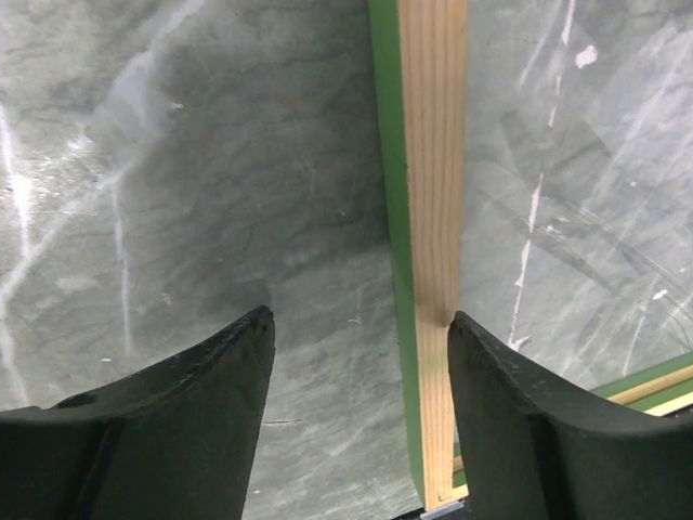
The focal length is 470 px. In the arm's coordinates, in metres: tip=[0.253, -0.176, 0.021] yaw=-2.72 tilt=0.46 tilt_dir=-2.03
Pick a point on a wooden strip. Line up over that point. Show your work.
Wooden strip: pixel (433, 278)
Spot straight below the gripper: (347, 292)
Gap right in the image ≈ 0.022 m
Gap up in the image ≈ 0.012 m
Image right, in the arm's axes = (cos(yaw), sin(yaw)) = (cos(-2.72), sin(-2.72)) = (-0.912, -0.409)
Image up, in the arm's axes = (-sin(yaw), cos(yaw)) = (0.409, -0.912)
Move = gap right × image right + gap up × image up = 0.022 × (-0.912, -0.409) + 0.012 × (0.409, -0.912) = (-0.015, -0.020) m
Goal = tip + move = (0.253, -0.176) + (-0.015, -0.020) = (0.238, -0.196) m
Length of the move = √((-0.015)² + (-0.020)²) = 0.025 m
Lined up to begin with (within 0.02 m)? 0.025 ≥ 0.02, so no
